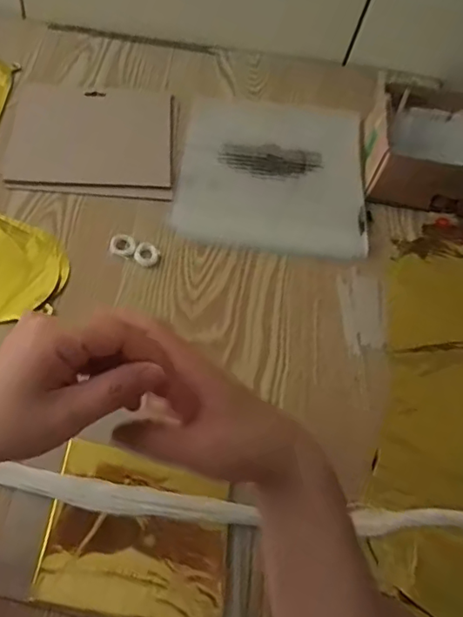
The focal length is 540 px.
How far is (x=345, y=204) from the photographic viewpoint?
0.752m

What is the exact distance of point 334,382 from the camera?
1.741 ft

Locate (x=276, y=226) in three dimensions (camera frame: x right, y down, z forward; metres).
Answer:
(0.056, -0.114, 0.767)

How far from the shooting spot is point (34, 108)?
65.0 cm

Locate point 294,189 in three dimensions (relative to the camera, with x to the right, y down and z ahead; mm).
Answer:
(78, -161, 755)

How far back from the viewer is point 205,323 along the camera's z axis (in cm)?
53.8

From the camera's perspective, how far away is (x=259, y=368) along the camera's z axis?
52.6 cm

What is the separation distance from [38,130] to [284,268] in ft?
1.115

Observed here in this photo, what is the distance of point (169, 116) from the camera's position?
2.278 ft

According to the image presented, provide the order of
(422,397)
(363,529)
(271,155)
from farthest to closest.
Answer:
(271,155) > (422,397) > (363,529)

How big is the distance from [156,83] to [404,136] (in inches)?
12.39

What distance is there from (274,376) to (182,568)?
7.42 inches

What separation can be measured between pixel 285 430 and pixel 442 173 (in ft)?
1.423

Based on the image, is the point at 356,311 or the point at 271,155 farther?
the point at 271,155

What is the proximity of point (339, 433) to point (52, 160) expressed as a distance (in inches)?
16.92

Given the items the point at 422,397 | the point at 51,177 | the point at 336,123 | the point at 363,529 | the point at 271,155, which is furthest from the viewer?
the point at 336,123

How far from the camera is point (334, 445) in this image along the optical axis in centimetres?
49.7

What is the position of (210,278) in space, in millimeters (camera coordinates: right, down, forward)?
(-25, -33, 568)

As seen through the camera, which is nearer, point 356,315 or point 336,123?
point 356,315

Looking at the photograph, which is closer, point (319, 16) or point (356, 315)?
point (356, 315)

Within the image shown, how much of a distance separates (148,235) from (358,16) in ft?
1.375

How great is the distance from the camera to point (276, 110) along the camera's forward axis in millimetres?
744

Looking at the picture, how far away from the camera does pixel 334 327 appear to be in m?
0.565
